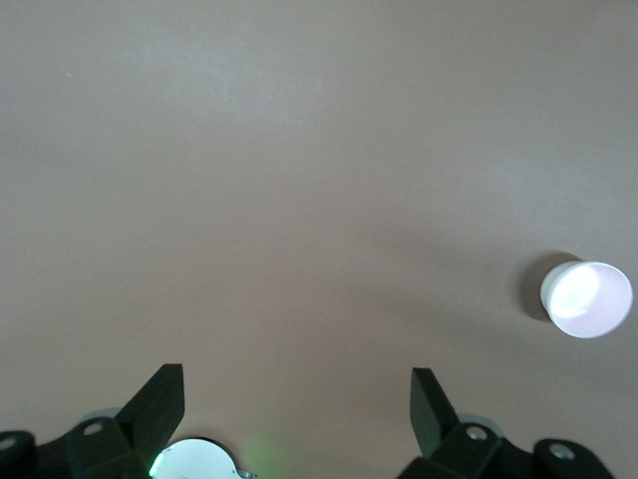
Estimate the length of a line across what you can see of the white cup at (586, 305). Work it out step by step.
True size ≈ 11.9 cm
Endpoints: (586, 261), (586, 337)
Size in the image = 337 - 261 = 76 px
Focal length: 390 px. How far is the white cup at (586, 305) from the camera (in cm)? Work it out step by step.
Depth = focal length · true size / size in the image = 390 · 11.9 / 76 = 61.1 cm
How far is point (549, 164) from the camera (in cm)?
58.2
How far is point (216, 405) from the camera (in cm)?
69.6
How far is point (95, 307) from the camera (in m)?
0.661
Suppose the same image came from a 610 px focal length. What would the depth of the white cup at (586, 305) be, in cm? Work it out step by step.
Depth = focal length · true size / size in the image = 610 · 11.9 / 76 = 95.5 cm
